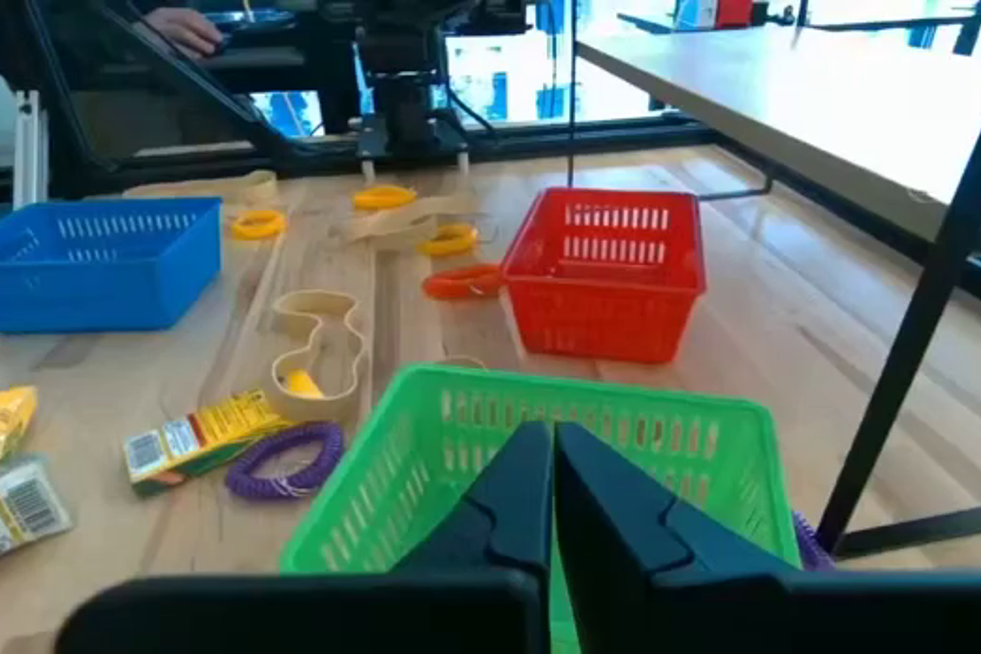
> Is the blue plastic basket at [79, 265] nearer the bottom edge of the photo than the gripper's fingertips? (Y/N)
N
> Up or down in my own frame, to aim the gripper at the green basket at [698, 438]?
Down
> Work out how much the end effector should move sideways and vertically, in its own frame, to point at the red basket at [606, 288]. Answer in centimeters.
Right 4.4 cm, then down 3.5 cm
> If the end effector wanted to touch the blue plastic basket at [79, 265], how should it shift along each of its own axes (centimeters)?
Left 27.5 cm, then down 3.4 cm, then forward 26.9 cm
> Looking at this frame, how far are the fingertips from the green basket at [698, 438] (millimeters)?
155 mm
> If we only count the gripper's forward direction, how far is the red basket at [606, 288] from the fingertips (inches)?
8.7 in
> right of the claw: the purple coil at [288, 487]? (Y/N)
N
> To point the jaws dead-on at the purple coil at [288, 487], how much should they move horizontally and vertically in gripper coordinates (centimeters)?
Left 11.1 cm, then down 10.8 cm
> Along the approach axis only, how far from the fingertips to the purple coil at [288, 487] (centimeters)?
14.2 cm
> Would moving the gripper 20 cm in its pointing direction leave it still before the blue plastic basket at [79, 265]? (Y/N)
Y
